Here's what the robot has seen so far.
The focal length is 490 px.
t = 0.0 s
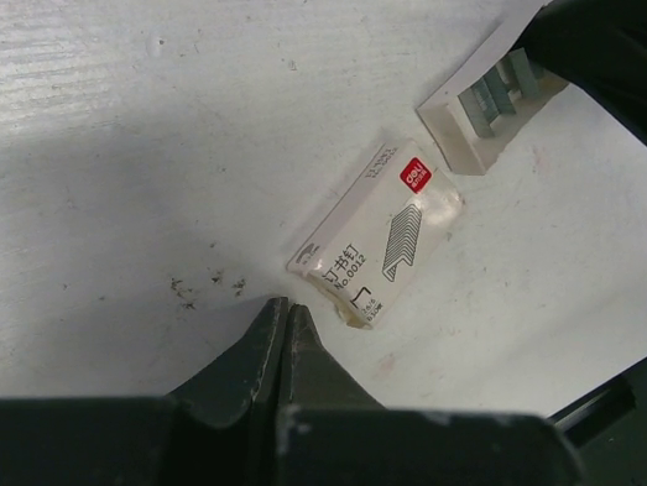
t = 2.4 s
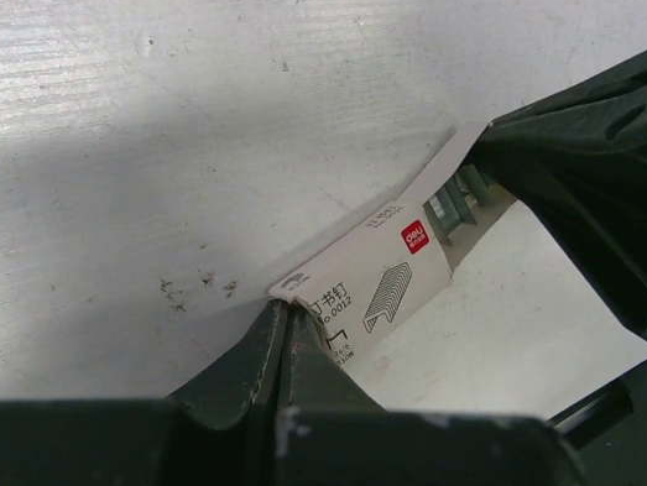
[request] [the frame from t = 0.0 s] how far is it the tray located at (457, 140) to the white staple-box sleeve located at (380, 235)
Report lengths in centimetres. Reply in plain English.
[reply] 4.7 cm
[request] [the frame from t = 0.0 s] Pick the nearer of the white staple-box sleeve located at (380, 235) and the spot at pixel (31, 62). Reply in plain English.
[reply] The spot at pixel (31, 62).
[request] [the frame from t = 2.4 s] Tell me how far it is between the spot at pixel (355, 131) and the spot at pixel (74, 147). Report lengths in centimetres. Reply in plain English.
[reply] My estimate is 8.1 cm.
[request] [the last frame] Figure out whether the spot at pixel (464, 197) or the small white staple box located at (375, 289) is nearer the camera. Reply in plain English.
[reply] It's the small white staple box located at (375, 289).
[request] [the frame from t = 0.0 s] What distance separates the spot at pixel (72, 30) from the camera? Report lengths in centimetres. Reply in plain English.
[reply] The camera is 11.2 cm from the spot at pixel (72, 30).
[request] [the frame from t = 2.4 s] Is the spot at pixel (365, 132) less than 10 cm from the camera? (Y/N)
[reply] N.
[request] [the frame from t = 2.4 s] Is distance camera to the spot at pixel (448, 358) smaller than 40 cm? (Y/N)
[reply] Y.
